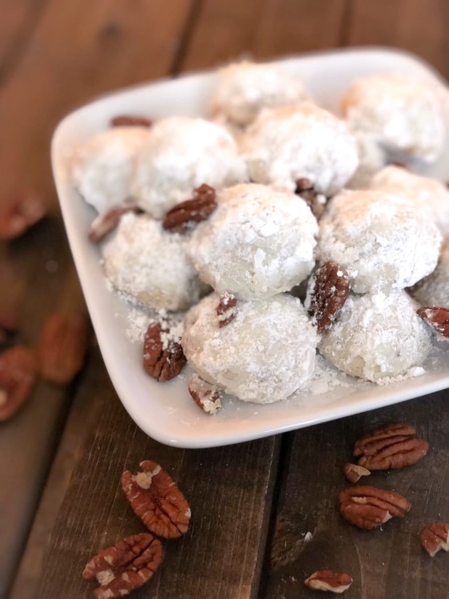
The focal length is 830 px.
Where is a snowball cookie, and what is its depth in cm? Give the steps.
Pixel: (252, 347)
Edges: (183, 339), (314, 355)
Size in the image = √((314 − 183)² + (355 − 339)²) = 132 px
True size ≈ 3.7 cm
Distance from the camera = focal length × true size / size in the image = 830 × 3.7 / 132 = 23.3 cm
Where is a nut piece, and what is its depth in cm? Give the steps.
Pixel: (157, 500)
Edges: (128, 470), (181, 534)
Size in the image = √((181 − 128)² + (534 − 470)²) = 83 px
True size ≈ 2.4 cm
Distance from the camera = focal length × true size / size in the image = 830 × 2.4 / 83 = 24.0 cm
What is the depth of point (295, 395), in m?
0.236
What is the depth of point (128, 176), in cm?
27.6
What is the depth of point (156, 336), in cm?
24.8
